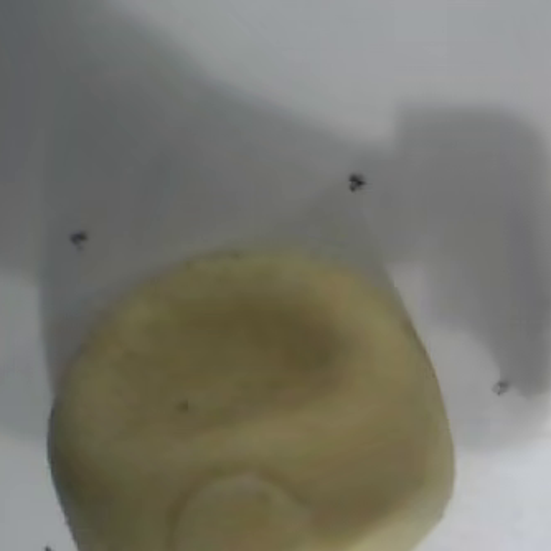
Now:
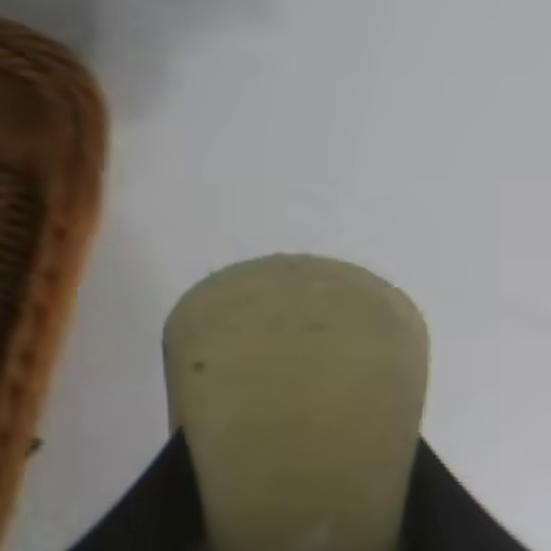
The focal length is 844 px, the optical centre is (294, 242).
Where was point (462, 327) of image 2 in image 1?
out of view
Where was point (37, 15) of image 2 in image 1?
out of view
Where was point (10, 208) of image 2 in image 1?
out of view
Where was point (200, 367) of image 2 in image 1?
moved
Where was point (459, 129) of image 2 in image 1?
out of view
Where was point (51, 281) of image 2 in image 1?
out of view
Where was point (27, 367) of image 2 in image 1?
out of view
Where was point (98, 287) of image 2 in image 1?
out of view
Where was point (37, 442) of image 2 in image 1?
out of view
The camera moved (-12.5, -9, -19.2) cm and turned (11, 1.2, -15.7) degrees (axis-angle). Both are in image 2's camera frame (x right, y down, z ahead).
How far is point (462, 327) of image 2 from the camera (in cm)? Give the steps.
Match in image 1: out of view, so can't triangulate
Estimated depth ≈ 33.1 cm
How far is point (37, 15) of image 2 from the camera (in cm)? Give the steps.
Match in image 1: out of view, so can't triangulate
Estimated depth ≈ 33.5 cm
